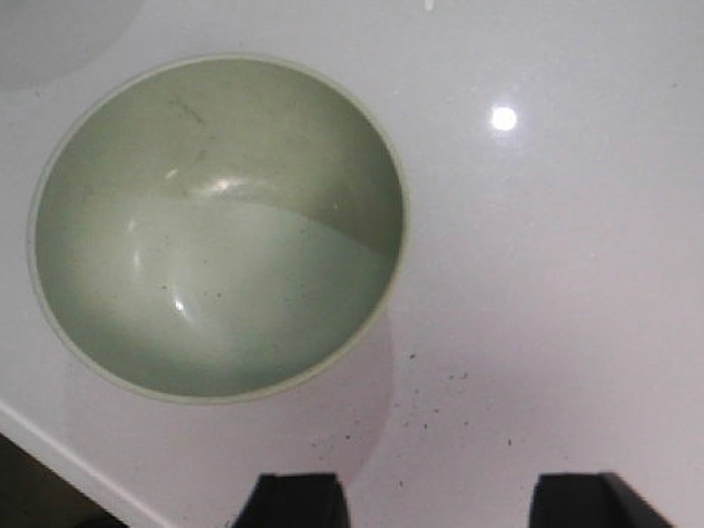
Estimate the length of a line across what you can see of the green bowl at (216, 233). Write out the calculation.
Real size ≈ 12.7 cm
Edge pixels: (31, 228), (402, 228)
Size in the image = 402 - 31 = 371 px
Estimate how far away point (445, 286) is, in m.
0.31
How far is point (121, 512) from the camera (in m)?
0.29
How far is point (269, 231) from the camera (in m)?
0.31
